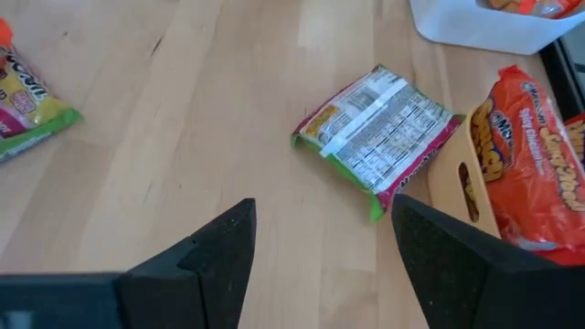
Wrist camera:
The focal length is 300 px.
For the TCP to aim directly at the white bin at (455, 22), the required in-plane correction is 185 millimeters right and 91 millimeters up.
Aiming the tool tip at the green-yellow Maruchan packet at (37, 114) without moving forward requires 209 millimeters left and 11 millimeters up.
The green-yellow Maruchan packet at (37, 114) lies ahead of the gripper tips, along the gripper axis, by 131 millimeters.
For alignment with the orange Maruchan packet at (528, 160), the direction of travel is right.
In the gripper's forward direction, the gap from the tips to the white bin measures 294 millimeters.
